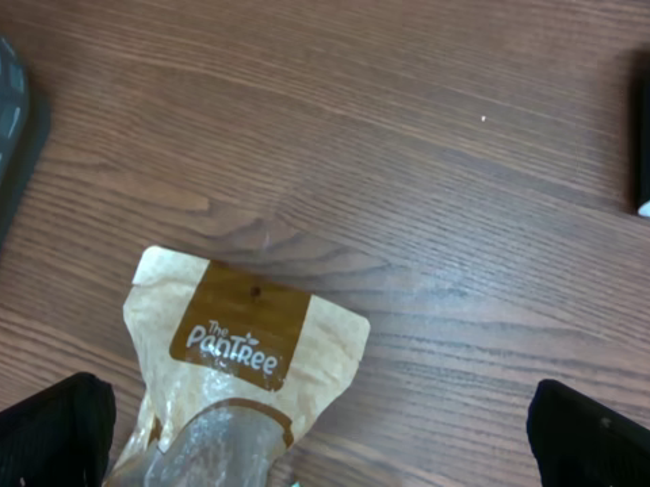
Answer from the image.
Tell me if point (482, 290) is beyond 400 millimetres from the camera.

no

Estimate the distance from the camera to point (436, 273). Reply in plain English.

Point (436, 273) is at a depth of 298 millimetres.

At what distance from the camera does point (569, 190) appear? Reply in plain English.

Measured from the camera, point (569, 190) is 303 millimetres away.

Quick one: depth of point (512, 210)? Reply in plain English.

The depth at point (512, 210) is 302 millimetres.

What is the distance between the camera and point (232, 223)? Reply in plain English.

The z-distance from the camera to point (232, 223) is 307 millimetres.

